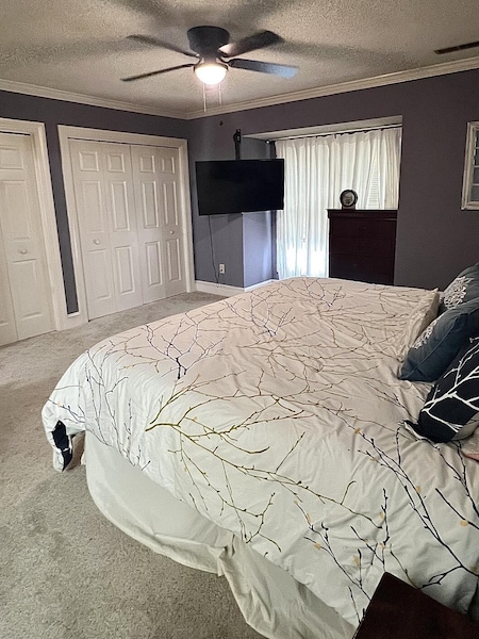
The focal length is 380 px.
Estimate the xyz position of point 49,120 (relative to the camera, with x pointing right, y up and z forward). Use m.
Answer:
(-1.91, 2.02, 3.74)

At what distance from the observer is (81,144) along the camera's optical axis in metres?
4.02

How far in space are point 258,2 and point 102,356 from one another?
2054 millimetres

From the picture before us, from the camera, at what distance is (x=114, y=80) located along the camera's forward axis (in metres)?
3.32

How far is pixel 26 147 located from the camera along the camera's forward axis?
372 cm

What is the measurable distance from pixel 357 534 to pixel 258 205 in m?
3.93

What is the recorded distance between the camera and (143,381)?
1.64 meters

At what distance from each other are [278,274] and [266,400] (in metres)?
4.25

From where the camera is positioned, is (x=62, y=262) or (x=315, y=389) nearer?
(x=315, y=389)

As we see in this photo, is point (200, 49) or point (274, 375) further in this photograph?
point (200, 49)

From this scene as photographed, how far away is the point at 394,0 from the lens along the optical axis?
184 cm

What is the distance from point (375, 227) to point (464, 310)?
8.92 ft

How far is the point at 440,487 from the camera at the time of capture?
3.40 ft

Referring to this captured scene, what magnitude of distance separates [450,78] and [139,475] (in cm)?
367

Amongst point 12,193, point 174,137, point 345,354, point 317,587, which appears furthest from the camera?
point 174,137

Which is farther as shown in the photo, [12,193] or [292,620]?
[12,193]

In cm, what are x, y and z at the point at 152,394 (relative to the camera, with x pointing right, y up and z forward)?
(-34, -28, 159)

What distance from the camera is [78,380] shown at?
193 cm

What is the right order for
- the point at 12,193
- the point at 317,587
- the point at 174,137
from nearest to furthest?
1. the point at 317,587
2. the point at 12,193
3. the point at 174,137

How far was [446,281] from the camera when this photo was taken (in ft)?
11.1

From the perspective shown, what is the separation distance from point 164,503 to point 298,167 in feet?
14.0

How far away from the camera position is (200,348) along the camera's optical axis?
6.12 feet

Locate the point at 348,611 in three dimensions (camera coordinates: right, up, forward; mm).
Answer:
(319, -818, 1195)
